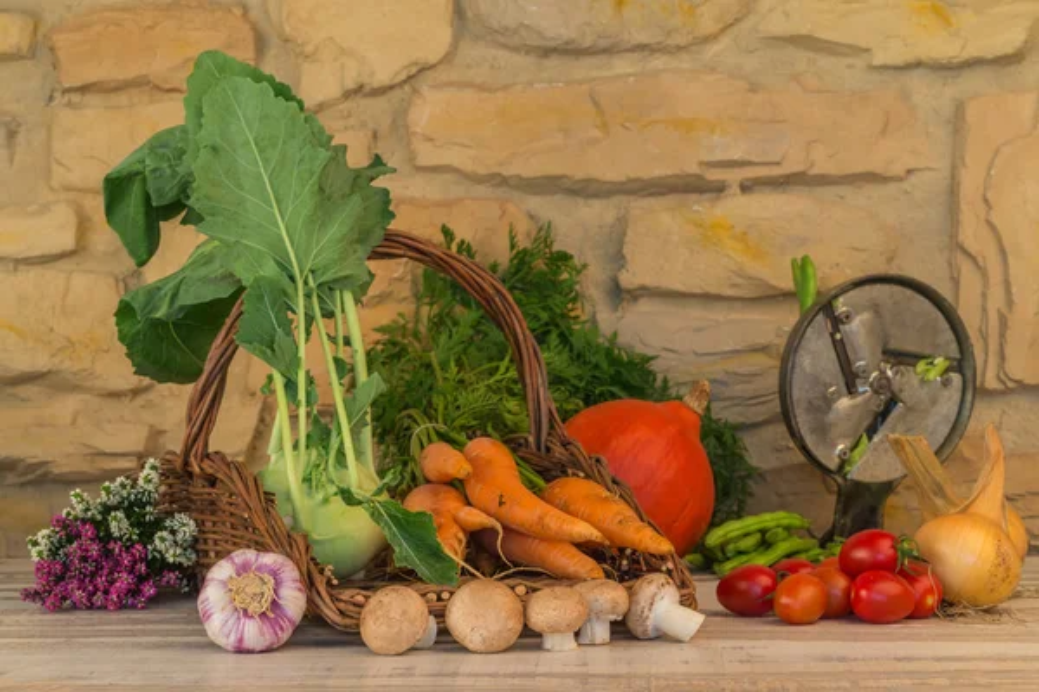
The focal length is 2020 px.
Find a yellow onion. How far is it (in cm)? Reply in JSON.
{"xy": [970, 533], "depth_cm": 131.7}
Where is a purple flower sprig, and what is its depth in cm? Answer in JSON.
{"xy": [111, 549], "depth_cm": 133.6}
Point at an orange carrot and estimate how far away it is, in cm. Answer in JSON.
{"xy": [516, 499], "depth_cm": 127.1}
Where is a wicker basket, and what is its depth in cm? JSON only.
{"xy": [264, 526], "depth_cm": 121.4}
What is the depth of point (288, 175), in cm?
123.2
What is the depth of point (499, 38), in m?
1.605
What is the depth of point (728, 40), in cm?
160.4
